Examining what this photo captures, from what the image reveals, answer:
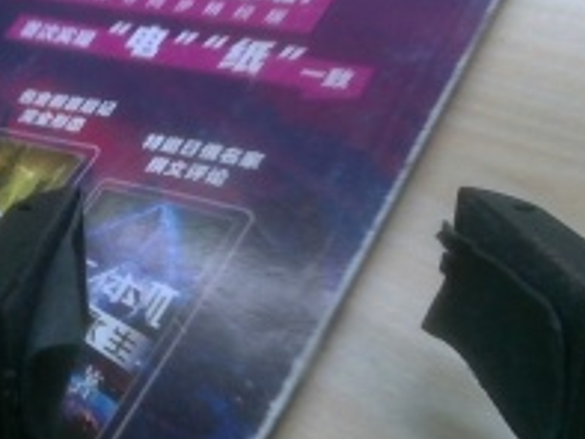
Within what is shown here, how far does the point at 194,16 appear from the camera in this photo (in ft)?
0.601

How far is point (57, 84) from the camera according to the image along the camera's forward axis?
178 mm

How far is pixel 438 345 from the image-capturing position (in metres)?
0.137

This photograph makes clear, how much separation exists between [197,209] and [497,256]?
0.257 feet

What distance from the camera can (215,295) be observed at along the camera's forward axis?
139mm

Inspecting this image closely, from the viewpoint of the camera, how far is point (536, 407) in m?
0.083

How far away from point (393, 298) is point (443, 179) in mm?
32

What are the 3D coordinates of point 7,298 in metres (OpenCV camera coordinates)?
(-0.031, 0.009, 0.067)

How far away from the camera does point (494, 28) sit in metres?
0.175

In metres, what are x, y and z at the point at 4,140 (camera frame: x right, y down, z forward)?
(-0.080, -0.022, 0.170)

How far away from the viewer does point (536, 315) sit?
0.082 m

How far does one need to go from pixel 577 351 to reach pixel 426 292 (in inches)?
2.62

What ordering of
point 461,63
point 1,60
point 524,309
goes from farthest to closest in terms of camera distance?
point 1,60
point 461,63
point 524,309

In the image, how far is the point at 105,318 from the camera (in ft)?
0.459

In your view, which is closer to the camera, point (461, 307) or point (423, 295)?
point (461, 307)

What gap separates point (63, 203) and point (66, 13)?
0.124 metres

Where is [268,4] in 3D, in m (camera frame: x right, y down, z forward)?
(-0.007, -0.061, 0.181)

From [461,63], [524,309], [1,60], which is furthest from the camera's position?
[1,60]

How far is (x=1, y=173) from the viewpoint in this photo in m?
0.164

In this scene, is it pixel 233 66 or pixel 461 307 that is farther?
pixel 233 66

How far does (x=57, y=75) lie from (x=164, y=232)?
0.218ft

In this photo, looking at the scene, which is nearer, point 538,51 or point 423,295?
point 423,295
